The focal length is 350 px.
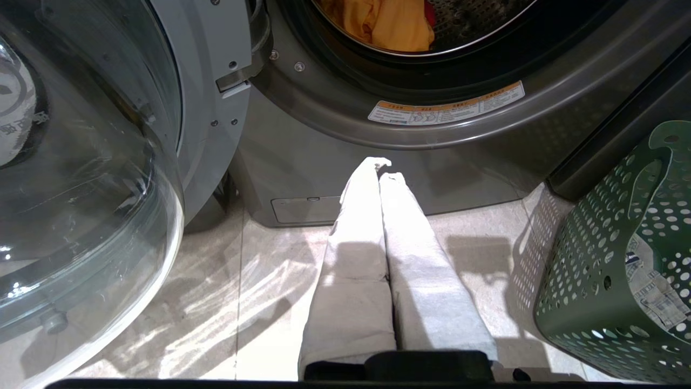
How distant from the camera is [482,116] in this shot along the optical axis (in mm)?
537

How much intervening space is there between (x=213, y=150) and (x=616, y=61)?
519 millimetres

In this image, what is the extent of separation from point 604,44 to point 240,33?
45.9cm

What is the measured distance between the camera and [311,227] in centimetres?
76.7

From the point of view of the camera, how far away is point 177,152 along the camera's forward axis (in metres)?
0.323

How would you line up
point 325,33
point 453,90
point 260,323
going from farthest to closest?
point 260,323 > point 453,90 > point 325,33

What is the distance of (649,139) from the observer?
1.804 ft

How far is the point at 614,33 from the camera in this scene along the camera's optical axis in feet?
1.444

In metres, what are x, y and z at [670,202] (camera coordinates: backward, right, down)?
(-0.664, 0.609, 0.007)

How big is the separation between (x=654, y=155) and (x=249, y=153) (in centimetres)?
58.5

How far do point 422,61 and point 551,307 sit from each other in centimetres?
49.0

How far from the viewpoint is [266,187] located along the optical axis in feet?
1.953

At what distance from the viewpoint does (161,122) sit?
0.934 ft

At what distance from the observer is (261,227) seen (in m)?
0.765

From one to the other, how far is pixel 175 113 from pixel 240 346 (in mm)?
506

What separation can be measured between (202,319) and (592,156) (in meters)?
0.829

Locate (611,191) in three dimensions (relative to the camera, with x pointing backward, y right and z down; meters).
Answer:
(-0.593, 0.445, -0.013)

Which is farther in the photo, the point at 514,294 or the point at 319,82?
the point at 514,294

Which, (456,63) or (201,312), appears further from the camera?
(201,312)

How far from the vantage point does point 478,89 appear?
0.497 m

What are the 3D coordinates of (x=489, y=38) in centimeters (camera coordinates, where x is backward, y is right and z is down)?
(-52.1, 20.6, -24.1)

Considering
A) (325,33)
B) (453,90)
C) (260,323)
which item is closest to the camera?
(325,33)
